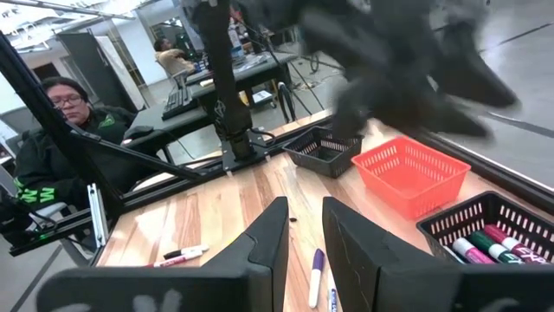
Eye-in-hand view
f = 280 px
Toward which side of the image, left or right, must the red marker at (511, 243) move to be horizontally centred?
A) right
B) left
B
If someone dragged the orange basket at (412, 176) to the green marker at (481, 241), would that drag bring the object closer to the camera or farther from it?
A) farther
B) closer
B
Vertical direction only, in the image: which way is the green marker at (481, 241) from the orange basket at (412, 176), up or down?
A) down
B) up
A
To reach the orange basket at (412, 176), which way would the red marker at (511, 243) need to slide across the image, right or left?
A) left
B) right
A
